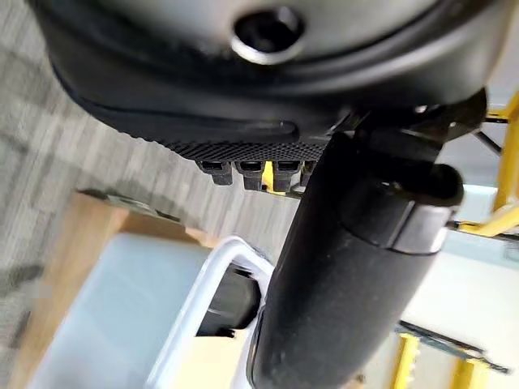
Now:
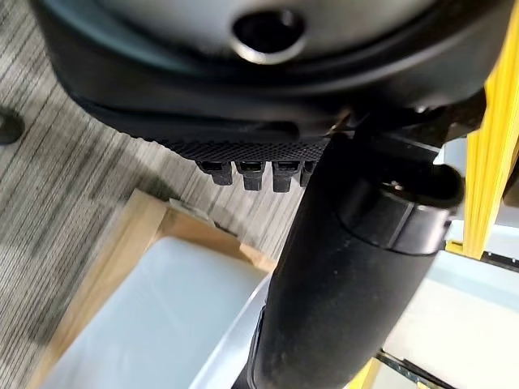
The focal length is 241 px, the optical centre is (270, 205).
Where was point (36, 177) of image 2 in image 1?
out of view
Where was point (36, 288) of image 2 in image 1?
out of view
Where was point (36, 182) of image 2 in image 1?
out of view
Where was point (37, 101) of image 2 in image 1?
out of view
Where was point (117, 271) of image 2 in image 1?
[76, 267]
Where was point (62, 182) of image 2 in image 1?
out of view
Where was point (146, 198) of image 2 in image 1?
[89, 200]
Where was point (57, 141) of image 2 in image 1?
out of view
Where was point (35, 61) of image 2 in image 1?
out of view
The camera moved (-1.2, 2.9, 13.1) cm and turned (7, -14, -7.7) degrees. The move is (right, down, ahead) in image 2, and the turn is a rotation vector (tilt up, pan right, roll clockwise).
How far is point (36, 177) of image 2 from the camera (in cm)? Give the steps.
Same point in image 1: out of view, so can't triangulate
Depth ~ 43.7 cm
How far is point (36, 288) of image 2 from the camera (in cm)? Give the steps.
Same point in image 1: out of view, so can't triangulate
Depth ~ 46.8 cm
